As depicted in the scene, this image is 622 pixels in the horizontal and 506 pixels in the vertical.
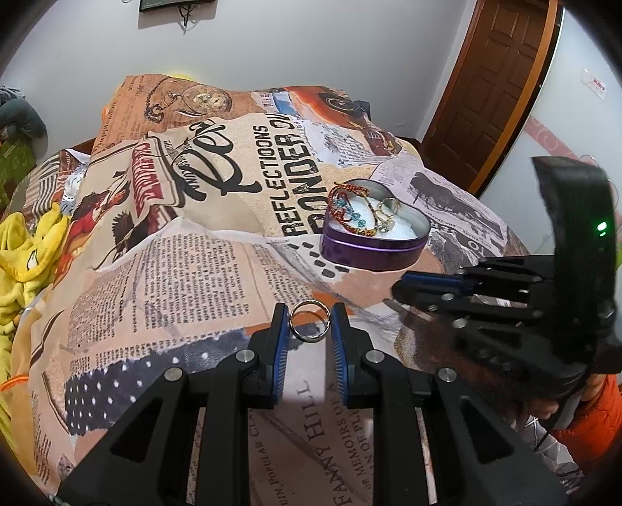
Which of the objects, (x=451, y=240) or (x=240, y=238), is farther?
(x=451, y=240)

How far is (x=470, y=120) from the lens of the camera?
1.405 m

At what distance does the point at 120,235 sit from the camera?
0.590ft

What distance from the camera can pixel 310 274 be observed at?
7.34 inches

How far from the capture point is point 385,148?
0.453m

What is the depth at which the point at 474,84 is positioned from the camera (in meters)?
1.231

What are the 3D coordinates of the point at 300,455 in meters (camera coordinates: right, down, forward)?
(-0.006, 0.102, 0.087)

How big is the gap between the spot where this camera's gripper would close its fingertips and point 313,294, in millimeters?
25

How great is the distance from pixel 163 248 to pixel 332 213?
5.32 inches

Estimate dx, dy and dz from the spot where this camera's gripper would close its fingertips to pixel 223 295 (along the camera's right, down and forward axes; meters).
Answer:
(-0.052, -0.009, 0.001)

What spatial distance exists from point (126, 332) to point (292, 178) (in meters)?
0.238

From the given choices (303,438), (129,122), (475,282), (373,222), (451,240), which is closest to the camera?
(303,438)

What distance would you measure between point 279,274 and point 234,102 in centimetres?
52.4

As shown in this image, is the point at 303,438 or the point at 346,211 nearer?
the point at 303,438

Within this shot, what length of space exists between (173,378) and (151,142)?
42.0cm

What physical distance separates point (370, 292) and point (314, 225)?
88mm

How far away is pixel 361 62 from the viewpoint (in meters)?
1.220

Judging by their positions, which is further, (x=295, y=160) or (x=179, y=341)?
(x=295, y=160)

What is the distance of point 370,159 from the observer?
0.366 meters

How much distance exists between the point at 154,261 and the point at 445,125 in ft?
7.494

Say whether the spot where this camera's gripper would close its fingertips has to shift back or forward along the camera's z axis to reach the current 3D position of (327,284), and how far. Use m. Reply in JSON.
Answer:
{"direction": "forward", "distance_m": 0.053}

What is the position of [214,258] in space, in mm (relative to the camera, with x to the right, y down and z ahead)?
(-64, 5, 147)

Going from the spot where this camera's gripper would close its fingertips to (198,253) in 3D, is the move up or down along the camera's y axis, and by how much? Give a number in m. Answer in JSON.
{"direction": "up", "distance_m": 0.033}

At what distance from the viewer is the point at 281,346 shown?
92 millimetres

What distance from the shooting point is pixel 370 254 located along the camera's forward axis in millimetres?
191

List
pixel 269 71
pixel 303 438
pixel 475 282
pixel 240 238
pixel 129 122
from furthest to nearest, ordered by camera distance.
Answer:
1. pixel 269 71
2. pixel 129 122
3. pixel 240 238
4. pixel 475 282
5. pixel 303 438

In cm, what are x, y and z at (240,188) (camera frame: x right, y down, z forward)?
(-7.7, -6.8, 24.5)
